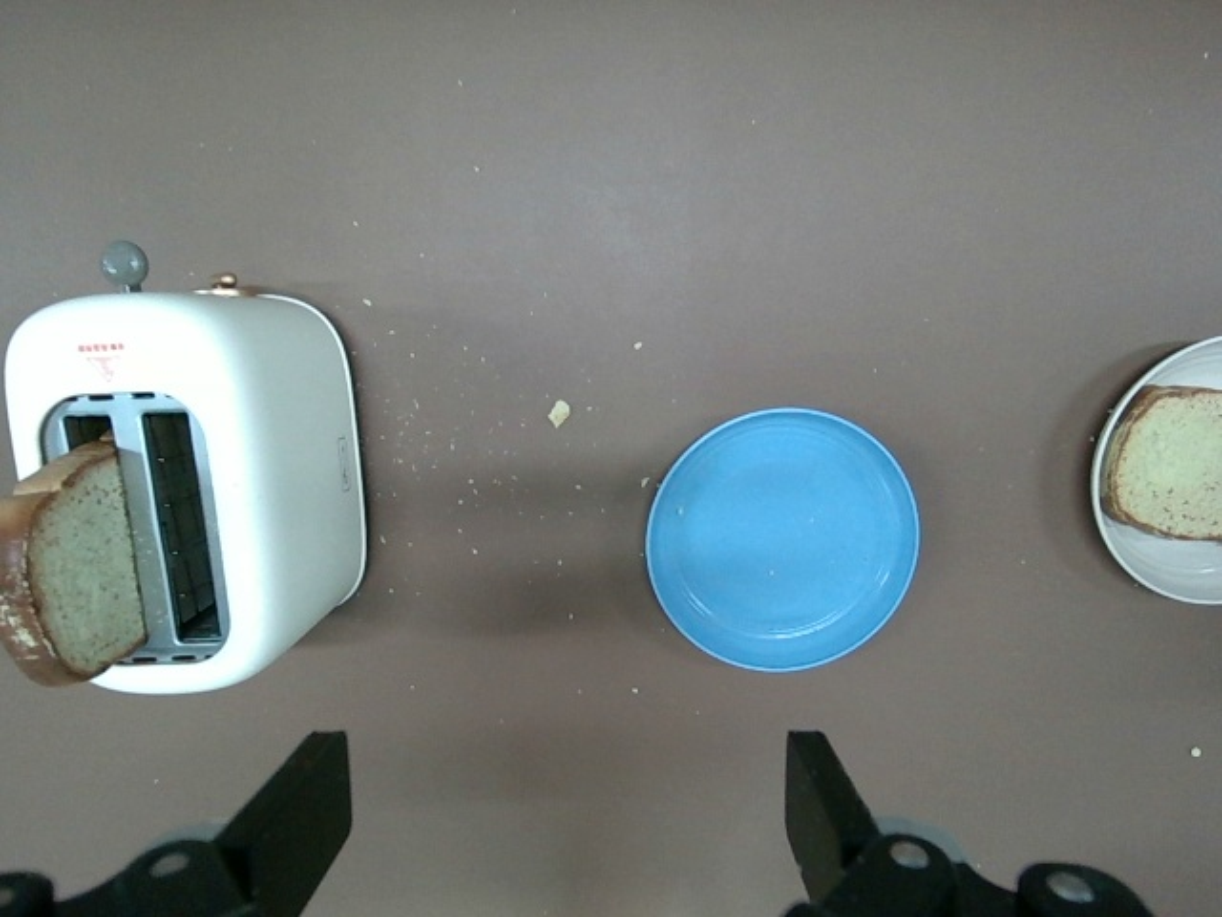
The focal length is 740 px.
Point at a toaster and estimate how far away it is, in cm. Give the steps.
Location: (218, 386)
Endpoints: (166, 293), (215, 686)
Size in the image = sqrt((215 - 166)^2 + (686 - 293)^2) = 396 px
True size: about 21.4 cm
Distance from the camera = focal length * true size / size in the image = 740 * 21.4 / 396 = 40.0 cm
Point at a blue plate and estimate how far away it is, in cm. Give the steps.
Location: (783, 535)
Endpoints: (648, 540), (917, 540)
Size in the image = 917 - 648 = 269 px
True size: about 19.7 cm
Distance from the camera = focal length * true size / size in the image = 740 * 19.7 / 269 = 54.2 cm
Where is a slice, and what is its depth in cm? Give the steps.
Location: (69, 587)
Endpoints: (48, 462), (80, 681)
Size in the image = sqrt((80 - 48)^2 + (681 - 462)^2) = 221 px
True size: about 10.8 cm
Distance from the camera = focal length * true size / size in the image = 740 * 10.8 / 221 = 36.2 cm
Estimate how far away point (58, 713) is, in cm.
59.1
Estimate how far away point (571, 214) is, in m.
0.519
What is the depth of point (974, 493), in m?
0.555
